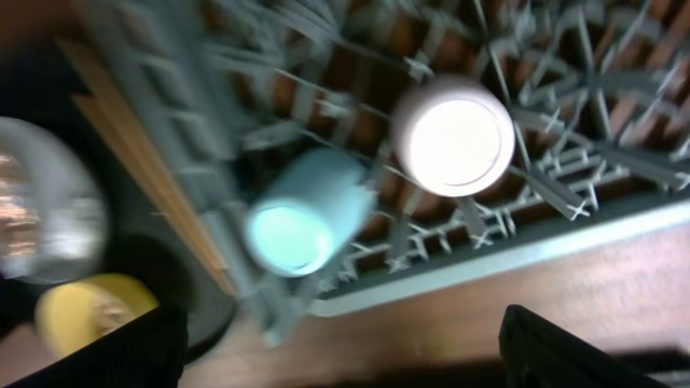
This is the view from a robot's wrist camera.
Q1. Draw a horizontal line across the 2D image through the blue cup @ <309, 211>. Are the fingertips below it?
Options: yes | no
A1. yes

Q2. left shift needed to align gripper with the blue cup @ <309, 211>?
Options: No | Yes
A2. Yes

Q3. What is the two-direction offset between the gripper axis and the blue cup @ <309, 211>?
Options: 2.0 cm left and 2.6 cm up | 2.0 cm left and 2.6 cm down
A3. 2.0 cm left and 2.6 cm down

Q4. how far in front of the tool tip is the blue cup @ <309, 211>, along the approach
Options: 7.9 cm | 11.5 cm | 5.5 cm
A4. 11.5 cm

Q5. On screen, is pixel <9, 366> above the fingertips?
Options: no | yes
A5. no

